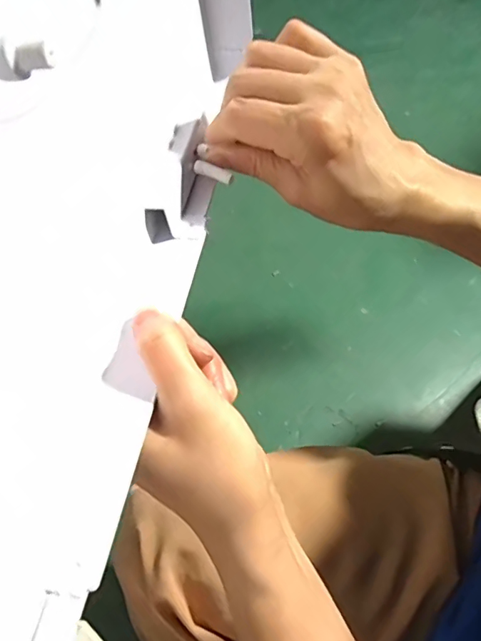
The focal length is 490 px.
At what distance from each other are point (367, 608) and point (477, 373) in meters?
0.779

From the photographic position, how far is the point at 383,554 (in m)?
0.367

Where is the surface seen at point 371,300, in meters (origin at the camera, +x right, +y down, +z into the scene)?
(0.289, -0.045, 1.083)

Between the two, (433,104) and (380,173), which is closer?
(380,173)

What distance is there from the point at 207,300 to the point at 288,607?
83.4 centimetres

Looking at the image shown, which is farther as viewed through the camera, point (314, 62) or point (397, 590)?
point (397, 590)

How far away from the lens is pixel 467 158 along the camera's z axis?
1373mm

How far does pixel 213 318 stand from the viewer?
1.024 meters

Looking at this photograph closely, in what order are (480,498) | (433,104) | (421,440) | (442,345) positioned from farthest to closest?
(433,104) → (442,345) → (421,440) → (480,498)

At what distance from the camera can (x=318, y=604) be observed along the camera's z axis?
9.19 inches

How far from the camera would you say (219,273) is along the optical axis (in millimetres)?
1040

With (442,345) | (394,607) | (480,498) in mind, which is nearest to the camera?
(394,607)

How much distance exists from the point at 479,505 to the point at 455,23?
1.701 metres

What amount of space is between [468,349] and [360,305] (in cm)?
24.5

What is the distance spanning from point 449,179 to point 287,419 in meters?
0.737

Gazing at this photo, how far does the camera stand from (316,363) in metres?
1.013

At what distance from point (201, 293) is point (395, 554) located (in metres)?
0.725

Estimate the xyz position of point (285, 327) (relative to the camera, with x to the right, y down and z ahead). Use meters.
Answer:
(0.096, 0.014, 1.040)

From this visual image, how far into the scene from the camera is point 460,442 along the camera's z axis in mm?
951

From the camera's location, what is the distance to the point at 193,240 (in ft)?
0.828

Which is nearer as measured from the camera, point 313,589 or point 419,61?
point 313,589

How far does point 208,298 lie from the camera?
102.6 cm

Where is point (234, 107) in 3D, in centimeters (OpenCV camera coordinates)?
(-0.3, -10.5, 24.1)
